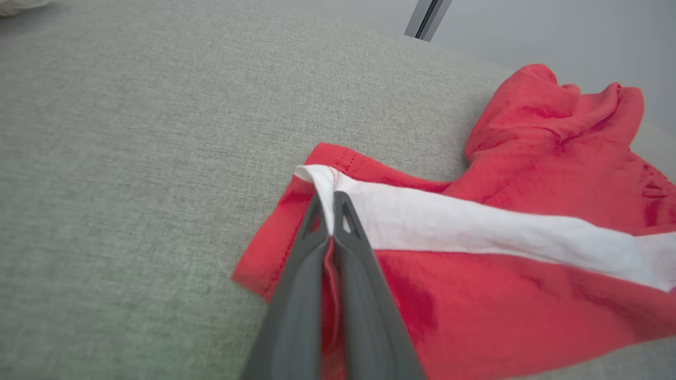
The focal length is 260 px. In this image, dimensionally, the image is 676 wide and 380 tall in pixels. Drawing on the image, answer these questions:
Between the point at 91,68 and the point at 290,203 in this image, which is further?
the point at 91,68

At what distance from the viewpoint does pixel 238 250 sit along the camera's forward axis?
0.099m

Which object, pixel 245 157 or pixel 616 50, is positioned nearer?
pixel 245 157

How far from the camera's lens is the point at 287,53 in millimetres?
196

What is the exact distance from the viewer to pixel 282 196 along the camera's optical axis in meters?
0.116

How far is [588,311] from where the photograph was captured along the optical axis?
10.7cm

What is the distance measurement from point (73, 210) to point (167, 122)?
2.14 inches

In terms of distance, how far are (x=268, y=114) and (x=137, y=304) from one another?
0.347ft

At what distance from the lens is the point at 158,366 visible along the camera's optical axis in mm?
75

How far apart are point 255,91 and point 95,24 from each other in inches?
5.00

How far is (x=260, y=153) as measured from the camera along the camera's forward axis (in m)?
0.128

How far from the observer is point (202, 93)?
144 millimetres

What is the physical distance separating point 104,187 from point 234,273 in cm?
6.4

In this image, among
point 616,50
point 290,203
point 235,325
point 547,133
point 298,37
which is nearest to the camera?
point 235,325

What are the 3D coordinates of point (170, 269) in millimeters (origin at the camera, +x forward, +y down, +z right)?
(90, 32, -60)

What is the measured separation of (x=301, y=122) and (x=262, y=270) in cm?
8.7

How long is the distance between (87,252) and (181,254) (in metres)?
0.031

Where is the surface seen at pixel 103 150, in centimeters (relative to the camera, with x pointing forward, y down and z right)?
(10.9, -1.3, -10.3)

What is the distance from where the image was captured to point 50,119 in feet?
0.367

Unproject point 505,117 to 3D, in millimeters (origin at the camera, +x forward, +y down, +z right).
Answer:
(147, -36, 96)

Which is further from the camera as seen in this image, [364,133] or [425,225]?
[364,133]

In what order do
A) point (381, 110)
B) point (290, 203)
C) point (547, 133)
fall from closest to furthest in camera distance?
point (290, 203), point (547, 133), point (381, 110)

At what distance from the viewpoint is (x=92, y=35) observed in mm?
156
